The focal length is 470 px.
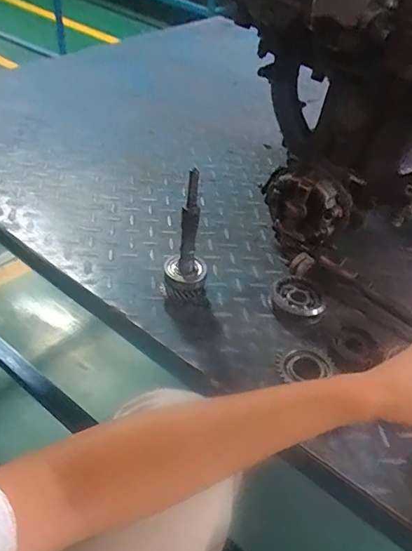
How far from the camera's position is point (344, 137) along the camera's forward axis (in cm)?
67.7

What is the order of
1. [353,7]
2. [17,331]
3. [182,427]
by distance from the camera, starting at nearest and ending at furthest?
[182,427], [353,7], [17,331]

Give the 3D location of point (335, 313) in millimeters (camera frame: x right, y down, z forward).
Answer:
(165, 48, 601)

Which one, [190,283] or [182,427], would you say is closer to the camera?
[182,427]

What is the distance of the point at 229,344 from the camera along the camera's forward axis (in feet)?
1.839

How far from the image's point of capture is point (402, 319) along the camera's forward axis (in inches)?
23.17

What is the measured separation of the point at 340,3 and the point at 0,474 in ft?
1.669

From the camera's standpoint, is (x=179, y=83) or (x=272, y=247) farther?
(x=179, y=83)

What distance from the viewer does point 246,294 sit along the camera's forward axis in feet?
2.051

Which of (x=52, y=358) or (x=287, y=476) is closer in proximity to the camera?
(x=287, y=476)

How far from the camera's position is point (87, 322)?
5.468 feet

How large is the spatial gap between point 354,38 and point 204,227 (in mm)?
320

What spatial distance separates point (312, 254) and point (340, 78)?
22.6 centimetres

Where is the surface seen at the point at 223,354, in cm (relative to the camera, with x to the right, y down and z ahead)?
(2.0, 9.2, 54.7)

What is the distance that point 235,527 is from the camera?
2.303 ft

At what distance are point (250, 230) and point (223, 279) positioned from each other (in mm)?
128

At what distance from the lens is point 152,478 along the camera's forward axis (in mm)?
331

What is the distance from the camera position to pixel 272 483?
2.335ft

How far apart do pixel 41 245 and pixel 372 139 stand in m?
0.492

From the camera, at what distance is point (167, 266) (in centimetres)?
59.2

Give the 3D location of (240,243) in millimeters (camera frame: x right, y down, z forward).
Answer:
(52, -48, 709)

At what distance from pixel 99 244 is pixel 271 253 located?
0.828ft

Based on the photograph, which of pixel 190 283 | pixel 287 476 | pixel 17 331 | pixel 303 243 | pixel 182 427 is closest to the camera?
pixel 182 427
